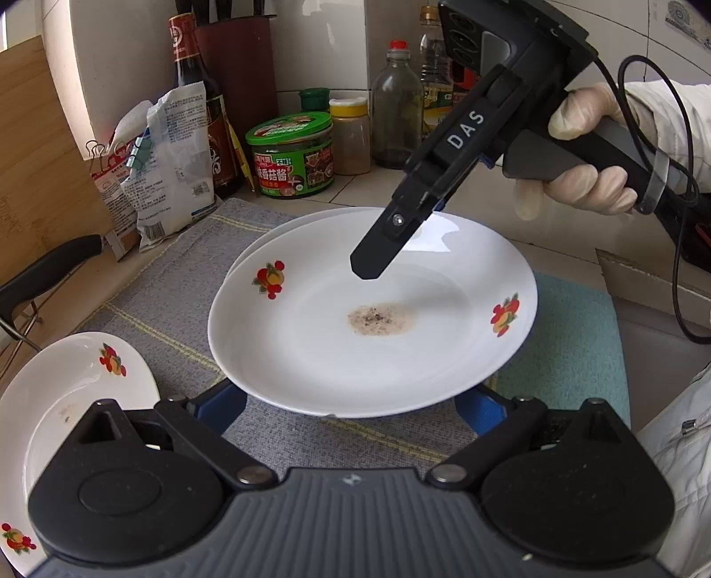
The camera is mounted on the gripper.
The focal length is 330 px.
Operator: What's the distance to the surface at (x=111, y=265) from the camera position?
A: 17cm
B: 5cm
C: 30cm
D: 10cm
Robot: C
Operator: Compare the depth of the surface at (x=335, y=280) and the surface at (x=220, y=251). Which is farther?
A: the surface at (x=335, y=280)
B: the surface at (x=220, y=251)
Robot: B
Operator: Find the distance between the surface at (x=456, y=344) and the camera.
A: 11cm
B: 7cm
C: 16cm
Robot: C
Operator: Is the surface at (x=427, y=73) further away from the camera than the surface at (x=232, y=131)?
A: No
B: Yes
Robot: B
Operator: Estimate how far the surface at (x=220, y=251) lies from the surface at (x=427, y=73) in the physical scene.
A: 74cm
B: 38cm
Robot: B
